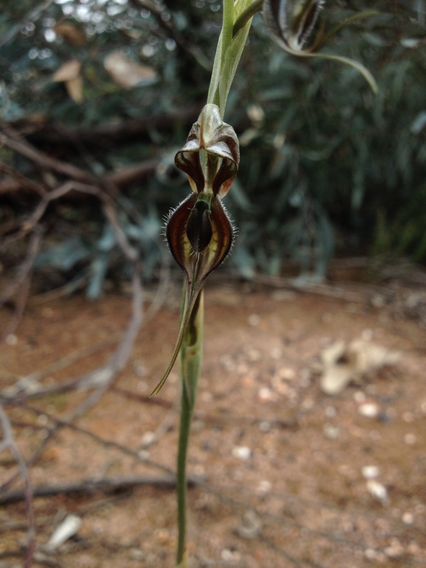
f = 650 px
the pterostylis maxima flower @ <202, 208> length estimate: 1.6 inches
